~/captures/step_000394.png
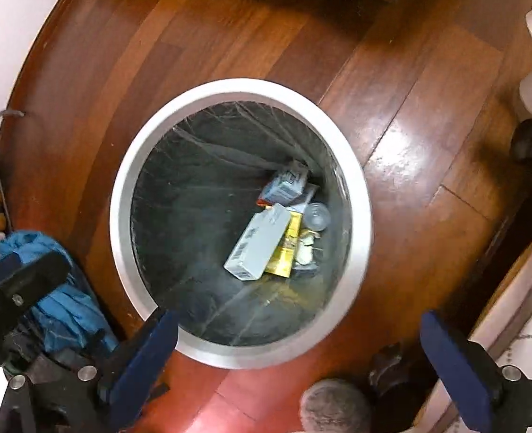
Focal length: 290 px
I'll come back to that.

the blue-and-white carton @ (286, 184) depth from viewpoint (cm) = 38.2
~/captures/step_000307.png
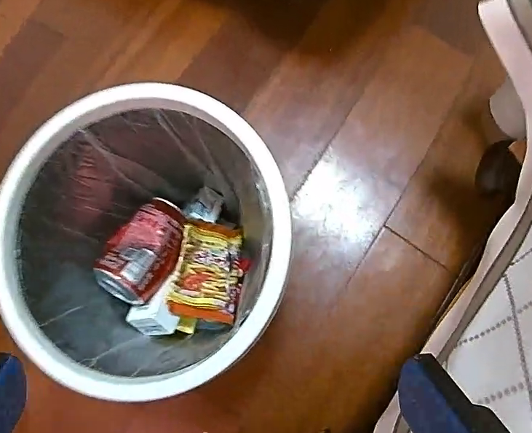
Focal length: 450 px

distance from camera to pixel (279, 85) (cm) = 61.9
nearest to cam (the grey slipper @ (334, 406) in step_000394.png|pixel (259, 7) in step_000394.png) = grey slipper @ (334, 406) in step_000394.png
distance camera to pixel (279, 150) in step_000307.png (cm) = 59.9
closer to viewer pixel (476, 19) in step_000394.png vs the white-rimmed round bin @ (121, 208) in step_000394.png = white-rimmed round bin @ (121, 208) in step_000394.png
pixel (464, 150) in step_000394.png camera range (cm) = 37.5
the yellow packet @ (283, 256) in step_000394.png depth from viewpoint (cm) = 42.7
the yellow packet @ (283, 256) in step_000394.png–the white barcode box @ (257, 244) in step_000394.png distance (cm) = 6.8
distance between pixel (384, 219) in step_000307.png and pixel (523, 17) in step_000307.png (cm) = 32.6
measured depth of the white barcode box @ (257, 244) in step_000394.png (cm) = 37.3
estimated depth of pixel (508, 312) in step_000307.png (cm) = 22.6
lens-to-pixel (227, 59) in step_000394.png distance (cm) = 52.9
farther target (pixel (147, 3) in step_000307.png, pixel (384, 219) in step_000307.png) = pixel (147, 3) in step_000307.png
